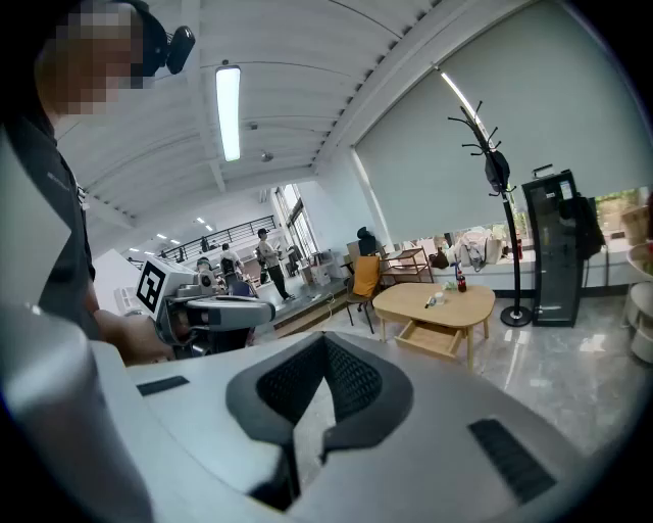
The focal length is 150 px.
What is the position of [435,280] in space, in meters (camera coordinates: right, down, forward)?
(1.410, 0.281, 1.770)

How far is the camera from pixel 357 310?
90.56 inches

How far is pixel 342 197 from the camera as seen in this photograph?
2846mm

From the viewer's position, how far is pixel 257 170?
8.369 feet

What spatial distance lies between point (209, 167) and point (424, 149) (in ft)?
9.863

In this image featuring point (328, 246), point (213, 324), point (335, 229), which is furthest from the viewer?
point (328, 246)

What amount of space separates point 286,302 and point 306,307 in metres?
0.813

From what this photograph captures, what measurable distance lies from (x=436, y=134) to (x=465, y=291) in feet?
5.575

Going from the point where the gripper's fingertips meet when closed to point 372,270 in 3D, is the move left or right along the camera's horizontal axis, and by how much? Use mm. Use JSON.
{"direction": "right", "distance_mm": 547}

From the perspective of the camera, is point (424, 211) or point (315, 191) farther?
point (315, 191)

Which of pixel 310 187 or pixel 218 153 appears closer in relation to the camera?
pixel 218 153

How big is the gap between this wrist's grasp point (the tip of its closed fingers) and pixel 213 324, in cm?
16.3

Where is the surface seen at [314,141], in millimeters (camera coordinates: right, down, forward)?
(-228, -2131, 2398)

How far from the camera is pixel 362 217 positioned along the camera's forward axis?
2.570m

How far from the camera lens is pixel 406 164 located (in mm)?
1747

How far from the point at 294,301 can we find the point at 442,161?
132.91 inches

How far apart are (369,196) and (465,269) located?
1748mm

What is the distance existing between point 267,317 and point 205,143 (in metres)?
2.278

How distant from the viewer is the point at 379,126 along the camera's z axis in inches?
70.55

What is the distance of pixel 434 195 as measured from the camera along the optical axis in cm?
160.2

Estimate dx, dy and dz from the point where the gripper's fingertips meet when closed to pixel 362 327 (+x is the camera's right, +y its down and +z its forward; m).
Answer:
(0.455, 0.815, 1.729)

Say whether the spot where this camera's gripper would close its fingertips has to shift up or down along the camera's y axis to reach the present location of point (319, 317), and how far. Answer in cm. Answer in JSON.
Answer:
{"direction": "down", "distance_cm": 89.2}

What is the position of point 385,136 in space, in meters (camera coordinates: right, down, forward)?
(0.832, -1.766, 1.801)

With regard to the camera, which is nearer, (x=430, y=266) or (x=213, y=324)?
(x=213, y=324)

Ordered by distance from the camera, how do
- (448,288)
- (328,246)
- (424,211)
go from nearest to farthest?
(448,288)
(424,211)
(328,246)

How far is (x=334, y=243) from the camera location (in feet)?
12.175

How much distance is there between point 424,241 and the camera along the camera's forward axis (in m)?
2.047
